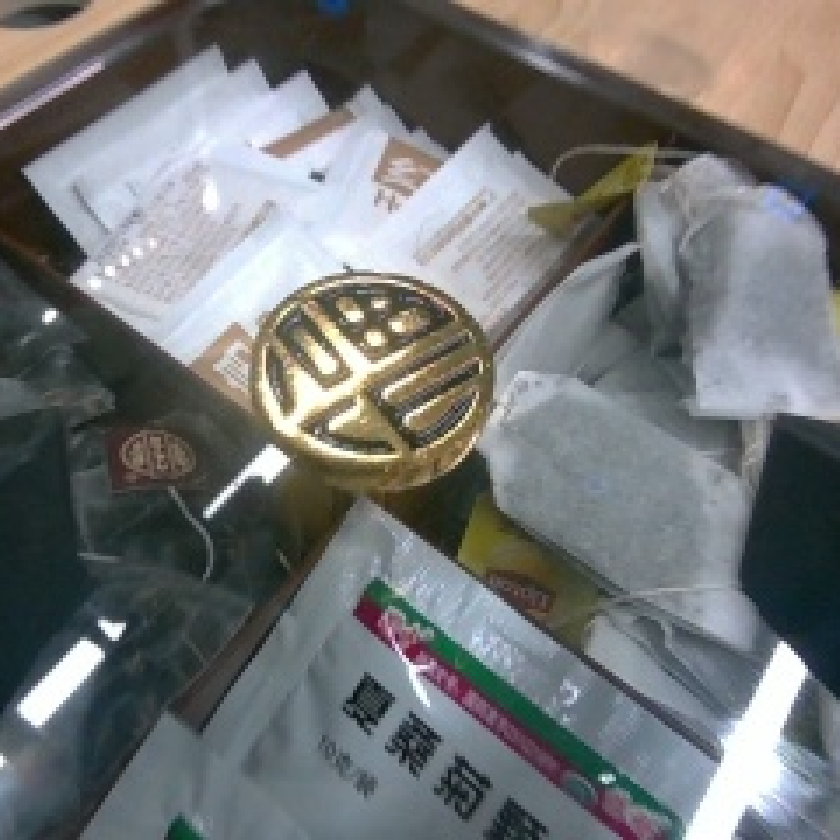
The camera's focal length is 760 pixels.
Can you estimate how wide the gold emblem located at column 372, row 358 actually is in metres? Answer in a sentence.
In reality, the gold emblem located at column 372, row 358 is 0.031 m wide.

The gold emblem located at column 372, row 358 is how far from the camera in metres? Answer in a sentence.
Along the camera's viewing axis, the gold emblem located at column 372, row 358 is 0.102 m out.

